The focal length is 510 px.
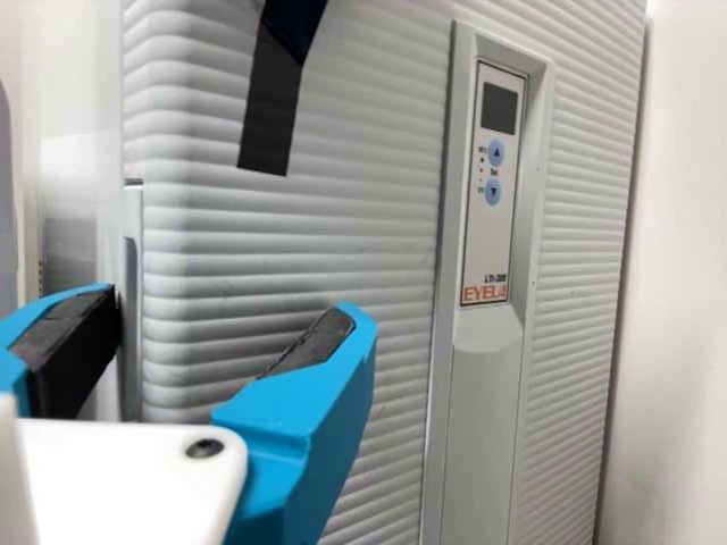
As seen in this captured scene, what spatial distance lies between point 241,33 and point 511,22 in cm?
12.0

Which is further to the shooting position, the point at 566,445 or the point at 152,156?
the point at 566,445

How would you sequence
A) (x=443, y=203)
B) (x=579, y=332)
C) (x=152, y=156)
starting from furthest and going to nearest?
(x=579, y=332) → (x=443, y=203) → (x=152, y=156)

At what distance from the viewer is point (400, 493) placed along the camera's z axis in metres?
0.204

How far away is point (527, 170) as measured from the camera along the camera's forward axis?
224 mm

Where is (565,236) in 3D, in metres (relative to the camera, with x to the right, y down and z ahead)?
(0.096, -0.017, 0.244)

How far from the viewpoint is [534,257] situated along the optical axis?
0.233 metres

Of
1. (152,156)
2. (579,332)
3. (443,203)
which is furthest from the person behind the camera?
(579,332)

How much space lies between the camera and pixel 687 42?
26.3cm

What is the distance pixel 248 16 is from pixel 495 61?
0.352ft

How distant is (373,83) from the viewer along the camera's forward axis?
17.0cm

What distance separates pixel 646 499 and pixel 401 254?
0.220 meters

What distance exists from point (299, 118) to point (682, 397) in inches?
9.83

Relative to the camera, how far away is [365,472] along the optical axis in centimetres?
19.1

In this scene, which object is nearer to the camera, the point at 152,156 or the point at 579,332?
the point at 152,156

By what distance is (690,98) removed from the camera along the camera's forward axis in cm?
26.4

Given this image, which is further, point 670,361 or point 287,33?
point 670,361

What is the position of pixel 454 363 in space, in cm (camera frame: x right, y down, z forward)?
(3.8, 3.8, 21.3)

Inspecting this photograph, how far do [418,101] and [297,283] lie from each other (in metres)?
0.079

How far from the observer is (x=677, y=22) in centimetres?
26.5

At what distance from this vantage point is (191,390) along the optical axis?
144 mm

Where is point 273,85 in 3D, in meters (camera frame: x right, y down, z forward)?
(-0.026, -0.054, 0.148)

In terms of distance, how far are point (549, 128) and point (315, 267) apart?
0.130 meters
